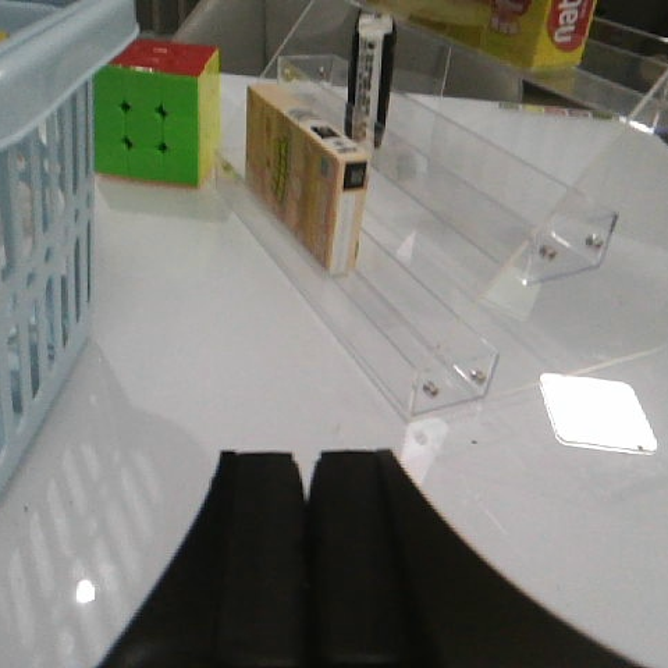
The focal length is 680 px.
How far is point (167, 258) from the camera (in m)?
0.48
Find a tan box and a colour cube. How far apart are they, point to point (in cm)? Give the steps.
Tan box: pixel (299, 174), depth ≈ 47.9 cm
Colour cube: pixel (155, 110), depth ≈ 54.3 cm
Offset across the image ≈ 13.0 cm
Depth offset = 54.3 - 47.9 = 6.4 cm
Distance = √(offset across the image² + depth offset²) = √(13.0² + 6.4²) = 14.5 cm
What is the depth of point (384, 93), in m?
0.46
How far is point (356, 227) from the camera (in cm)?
46.0
